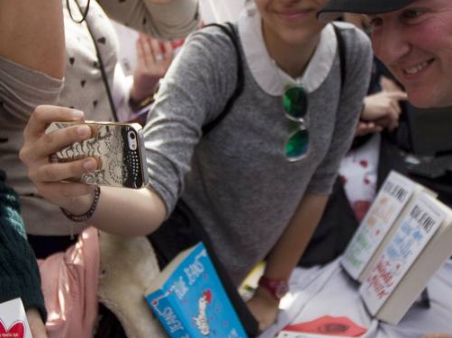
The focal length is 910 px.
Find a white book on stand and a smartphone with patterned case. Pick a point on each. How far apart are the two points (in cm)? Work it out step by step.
White book on stand: at (412, 257), depth ≈ 138.5 cm
Smartphone with patterned case: at (107, 153), depth ≈ 97.8 cm
Offset across the image ≈ 39.4 cm
Depth offset = 138.5 - 97.8 = 40.7 cm
Distance = √(offset across the image² + depth offset²) = √(39.4² + 40.7²) = 56.6 cm
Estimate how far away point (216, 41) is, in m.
1.34
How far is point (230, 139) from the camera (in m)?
1.38
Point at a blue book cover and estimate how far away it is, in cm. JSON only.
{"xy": [206, 330], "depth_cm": 114.6}
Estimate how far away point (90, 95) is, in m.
1.19
